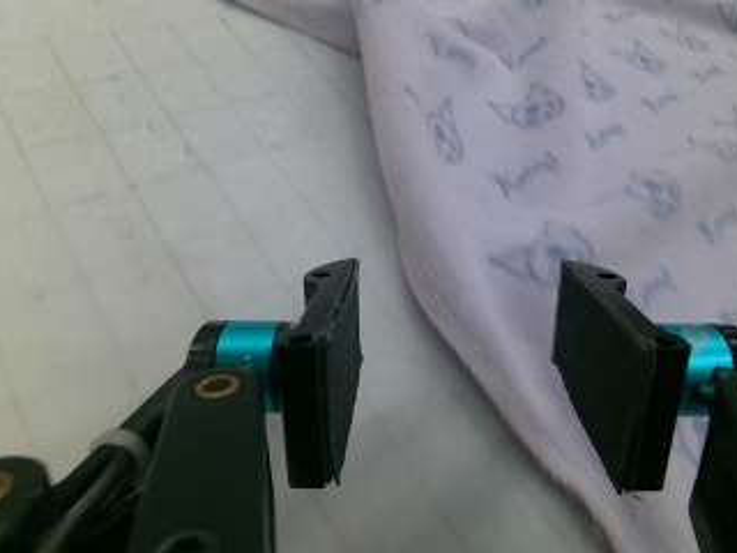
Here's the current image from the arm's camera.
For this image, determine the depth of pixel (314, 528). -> around 101 mm
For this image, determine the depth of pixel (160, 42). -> around 182 mm
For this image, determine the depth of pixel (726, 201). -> around 191 mm
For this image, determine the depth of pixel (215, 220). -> around 141 mm
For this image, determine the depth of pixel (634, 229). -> around 170 mm
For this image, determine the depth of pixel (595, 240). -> around 161 mm
